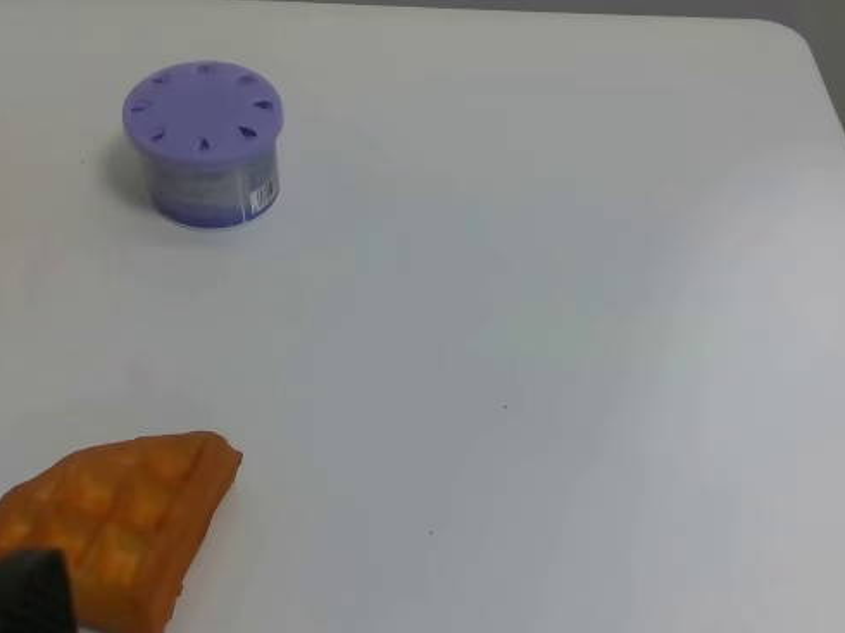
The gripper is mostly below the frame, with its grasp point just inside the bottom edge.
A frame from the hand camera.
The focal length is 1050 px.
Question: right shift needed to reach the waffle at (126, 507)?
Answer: No.

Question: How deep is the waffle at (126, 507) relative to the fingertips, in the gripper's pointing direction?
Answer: Approx. 25.4 centimeters.

